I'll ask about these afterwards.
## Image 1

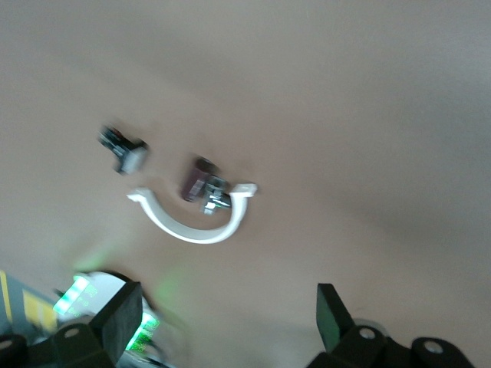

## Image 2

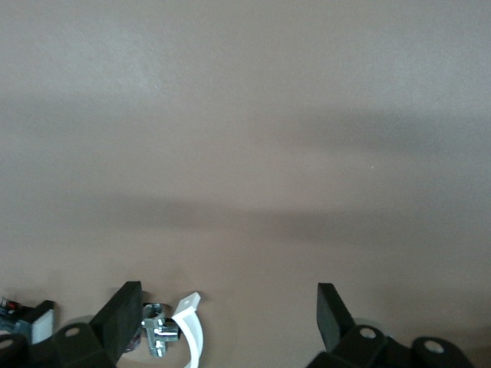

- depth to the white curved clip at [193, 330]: 31.0 cm
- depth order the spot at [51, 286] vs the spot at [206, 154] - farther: The spot at [51, 286]
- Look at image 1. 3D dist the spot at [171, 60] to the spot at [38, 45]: 19.4 cm
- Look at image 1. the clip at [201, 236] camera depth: 46.6 cm
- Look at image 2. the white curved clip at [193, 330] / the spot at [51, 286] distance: 16.4 cm
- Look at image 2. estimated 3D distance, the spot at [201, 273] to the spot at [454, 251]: 25.3 cm
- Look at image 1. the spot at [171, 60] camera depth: 35.2 cm
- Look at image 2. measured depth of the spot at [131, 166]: 27.9 cm
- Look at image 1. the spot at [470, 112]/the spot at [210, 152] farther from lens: The spot at [210, 152]
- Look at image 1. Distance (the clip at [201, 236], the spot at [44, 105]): 30.6 cm
